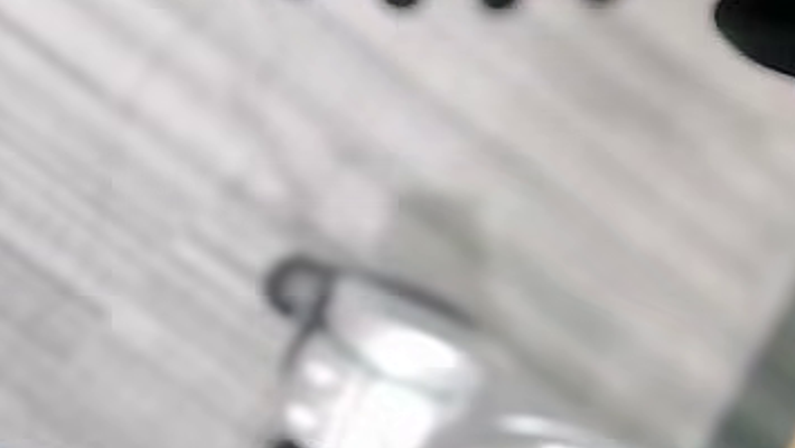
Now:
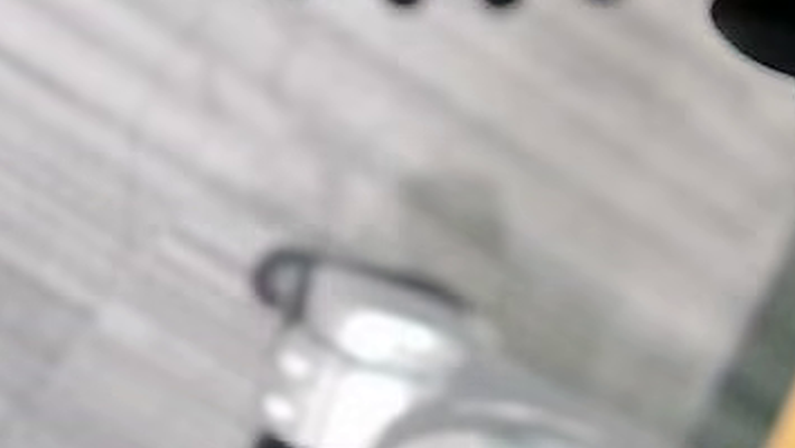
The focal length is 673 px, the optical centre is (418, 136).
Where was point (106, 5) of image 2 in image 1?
[142, 4]
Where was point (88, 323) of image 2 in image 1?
[100, 321]
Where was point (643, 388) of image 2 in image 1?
[646, 423]
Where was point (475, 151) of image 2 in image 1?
[494, 174]
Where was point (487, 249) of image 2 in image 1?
[499, 273]
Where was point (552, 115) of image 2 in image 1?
[571, 144]
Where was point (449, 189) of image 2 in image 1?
[465, 210]
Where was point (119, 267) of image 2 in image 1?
[134, 265]
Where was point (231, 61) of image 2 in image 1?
[260, 68]
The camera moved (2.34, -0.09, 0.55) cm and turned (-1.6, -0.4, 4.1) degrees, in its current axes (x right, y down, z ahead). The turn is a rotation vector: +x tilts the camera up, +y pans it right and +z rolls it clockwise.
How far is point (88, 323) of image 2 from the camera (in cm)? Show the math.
In image 1: (100, 321)
Lens distortion: small
With the camera's turn undone = (100, 321) rotated by (1.6, 0.4, -4.1) degrees = (121, 322)
Parallax in x = 121 − 88 = 33 px
Pixels from centre = 121 − 418 = -297 px
Depth = (focal length × move right − pixels from centre × move ahead) / parallax = (673 × 2.34 − (-297) × 0.55) / 33 = (1574.82 − (-163.35)) / 33 = 1738.17 / 33 = 52.7 cm
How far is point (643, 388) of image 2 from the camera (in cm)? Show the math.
In image 1: (646, 423)
Lens distortion: small
With the camera's turn undone = (646, 423) rotated by (1.6, 0.4, -4.1) degrees = (668, 385)
Parallax in x = 668 − 643 = 25 px
Pixels from centre = 668 − 418 = 250 px
Depth = (focal length × move right − pixels from centre × move ahead) / parallax = (673 × 2.34 − 250 × 0.55) / 25 = (1574.82 − 137.5) / 25 = 1437.32 / 25 = 57.5 cm
